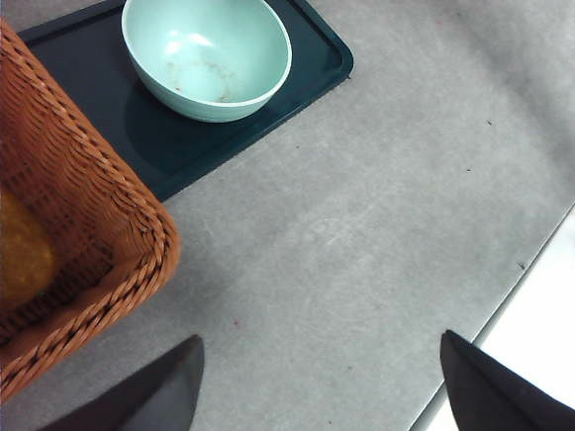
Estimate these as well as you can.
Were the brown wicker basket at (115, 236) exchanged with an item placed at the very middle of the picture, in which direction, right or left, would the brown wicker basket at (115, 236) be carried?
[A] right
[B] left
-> A
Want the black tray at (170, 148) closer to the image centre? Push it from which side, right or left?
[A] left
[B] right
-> A
